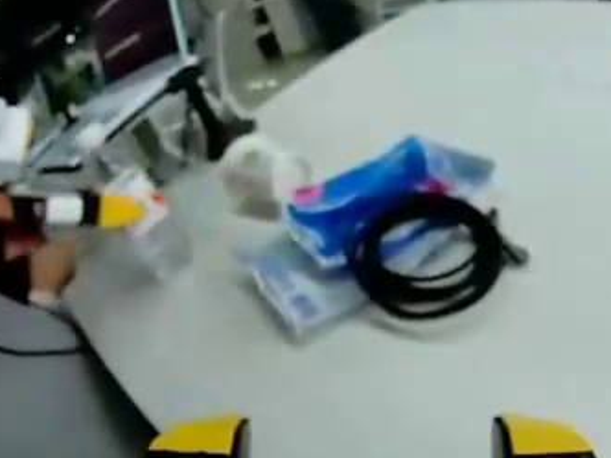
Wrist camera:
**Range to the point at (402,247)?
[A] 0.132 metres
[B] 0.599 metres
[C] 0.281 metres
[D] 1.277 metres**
C

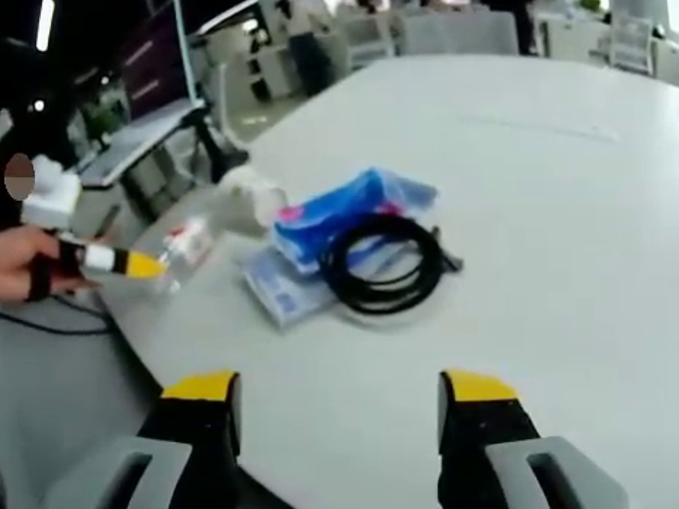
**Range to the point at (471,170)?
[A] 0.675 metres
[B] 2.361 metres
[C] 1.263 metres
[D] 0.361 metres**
D

